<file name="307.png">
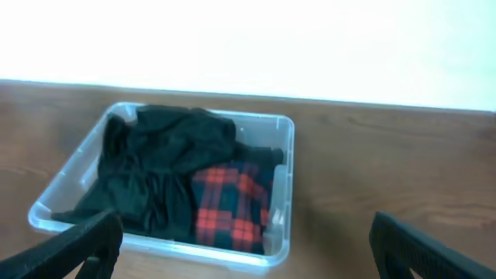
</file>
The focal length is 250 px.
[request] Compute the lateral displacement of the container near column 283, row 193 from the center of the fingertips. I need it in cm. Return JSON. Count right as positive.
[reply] {"right_cm": 5.9}
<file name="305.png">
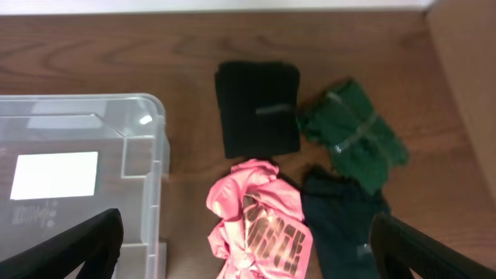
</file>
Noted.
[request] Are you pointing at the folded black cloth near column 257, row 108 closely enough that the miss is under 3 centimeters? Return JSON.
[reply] {"value": false}
